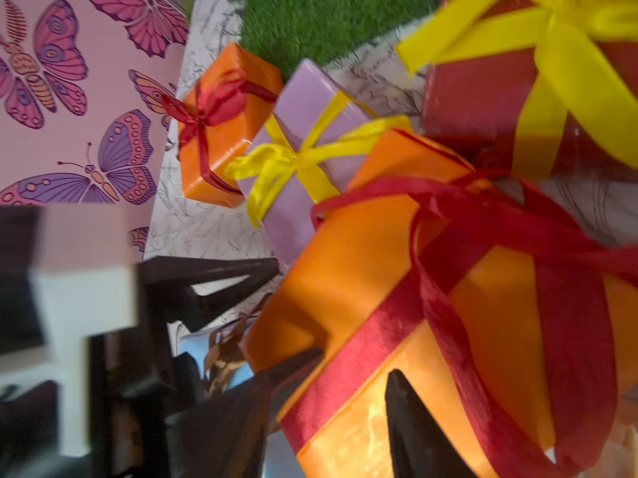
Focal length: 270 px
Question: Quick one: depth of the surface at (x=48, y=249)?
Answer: 74 millimetres

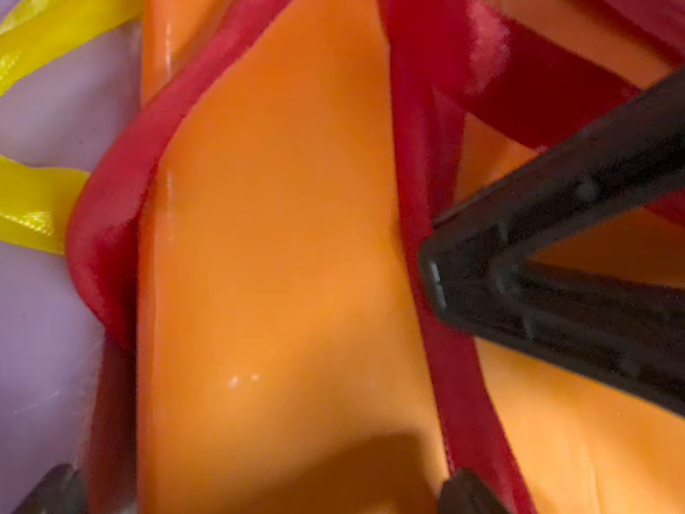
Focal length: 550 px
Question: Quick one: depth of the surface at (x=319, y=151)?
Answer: 108 millimetres

